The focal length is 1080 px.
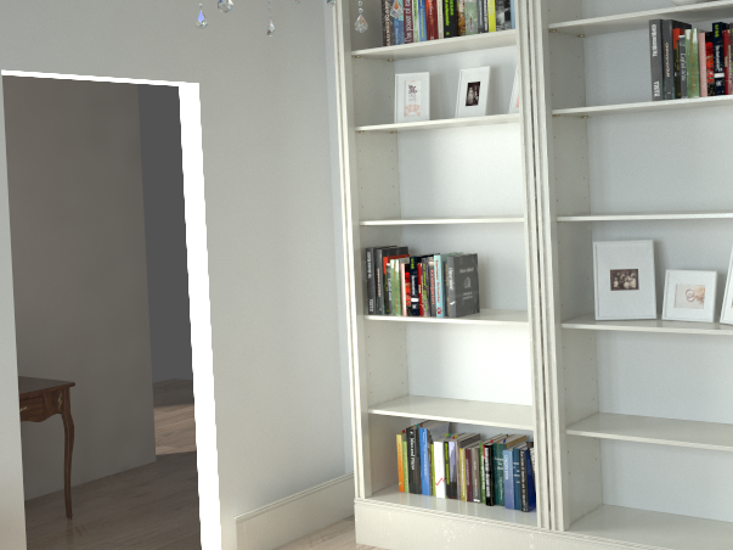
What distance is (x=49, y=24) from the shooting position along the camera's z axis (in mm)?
3962

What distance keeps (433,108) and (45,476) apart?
290 cm

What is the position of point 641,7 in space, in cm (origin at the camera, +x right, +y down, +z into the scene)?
(108, -105, 411)

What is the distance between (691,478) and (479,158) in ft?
5.20

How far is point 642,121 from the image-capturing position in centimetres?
415

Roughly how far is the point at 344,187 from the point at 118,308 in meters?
2.13

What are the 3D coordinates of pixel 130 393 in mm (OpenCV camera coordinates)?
(-1335, 668, 6334)

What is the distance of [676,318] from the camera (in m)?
3.98

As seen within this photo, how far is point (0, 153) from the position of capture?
3.83 metres

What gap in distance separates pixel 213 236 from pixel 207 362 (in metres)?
0.53

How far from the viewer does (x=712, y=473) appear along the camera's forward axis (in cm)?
412

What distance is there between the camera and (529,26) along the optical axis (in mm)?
4020

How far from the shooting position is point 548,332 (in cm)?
409

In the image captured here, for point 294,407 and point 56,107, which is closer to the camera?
point 294,407

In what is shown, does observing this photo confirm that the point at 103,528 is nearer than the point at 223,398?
No

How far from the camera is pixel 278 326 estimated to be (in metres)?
4.92

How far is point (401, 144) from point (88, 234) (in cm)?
209

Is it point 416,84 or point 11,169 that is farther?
point 11,169

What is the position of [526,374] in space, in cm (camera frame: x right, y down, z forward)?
(69, 42, 461)

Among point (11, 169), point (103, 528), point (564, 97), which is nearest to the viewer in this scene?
point (564, 97)

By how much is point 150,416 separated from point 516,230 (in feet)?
9.33

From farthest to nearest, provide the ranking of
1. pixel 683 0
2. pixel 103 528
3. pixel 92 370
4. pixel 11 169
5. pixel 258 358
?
pixel 92 370 → pixel 11 169 → pixel 103 528 → pixel 258 358 → pixel 683 0

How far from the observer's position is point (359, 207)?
186 inches
